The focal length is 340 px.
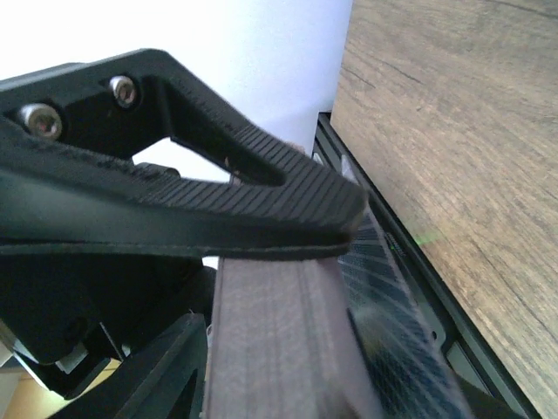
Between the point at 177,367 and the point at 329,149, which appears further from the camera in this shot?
the point at 329,149

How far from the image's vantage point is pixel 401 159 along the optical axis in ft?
1.063

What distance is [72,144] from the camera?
0.075 m

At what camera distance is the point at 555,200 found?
0.589 ft

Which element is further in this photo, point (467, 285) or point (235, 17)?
point (235, 17)

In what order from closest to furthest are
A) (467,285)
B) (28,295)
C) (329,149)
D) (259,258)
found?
(259,258) → (28,295) → (467,285) → (329,149)

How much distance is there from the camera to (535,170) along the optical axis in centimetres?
19.0

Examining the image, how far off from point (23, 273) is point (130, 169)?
0.047 m

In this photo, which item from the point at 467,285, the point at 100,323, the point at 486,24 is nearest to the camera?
the point at 100,323

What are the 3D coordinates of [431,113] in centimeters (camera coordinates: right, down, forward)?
(12.6, -7.9, 27.8)

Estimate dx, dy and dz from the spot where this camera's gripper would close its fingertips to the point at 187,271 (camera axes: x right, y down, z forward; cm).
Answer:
(-3.9, -0.9, 4.6)

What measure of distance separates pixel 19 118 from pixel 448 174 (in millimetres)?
268

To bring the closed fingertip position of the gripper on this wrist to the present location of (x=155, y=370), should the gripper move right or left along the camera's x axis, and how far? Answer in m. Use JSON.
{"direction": "left", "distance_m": 0.024}

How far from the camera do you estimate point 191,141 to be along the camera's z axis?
0.296 feet

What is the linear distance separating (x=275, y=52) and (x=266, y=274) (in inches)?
19.50

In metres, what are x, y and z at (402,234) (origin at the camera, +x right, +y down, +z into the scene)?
(0.120, 0.024, 0.325)

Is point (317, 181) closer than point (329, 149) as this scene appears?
Yes

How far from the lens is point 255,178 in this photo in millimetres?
76

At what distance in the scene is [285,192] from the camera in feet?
0.203

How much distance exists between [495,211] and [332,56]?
1.231 feet

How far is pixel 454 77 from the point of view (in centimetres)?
25.0

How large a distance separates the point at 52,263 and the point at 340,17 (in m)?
0.504

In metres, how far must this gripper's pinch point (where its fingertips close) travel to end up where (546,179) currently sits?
0.178

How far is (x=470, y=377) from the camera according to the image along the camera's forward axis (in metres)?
0.245

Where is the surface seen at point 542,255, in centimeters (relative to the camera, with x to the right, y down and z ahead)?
(14.8, 2.6, 18.8)

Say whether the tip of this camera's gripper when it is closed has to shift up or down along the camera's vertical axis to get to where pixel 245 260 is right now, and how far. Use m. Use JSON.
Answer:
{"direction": "up", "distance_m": 0.026}

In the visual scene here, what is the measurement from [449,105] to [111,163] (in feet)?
0.864
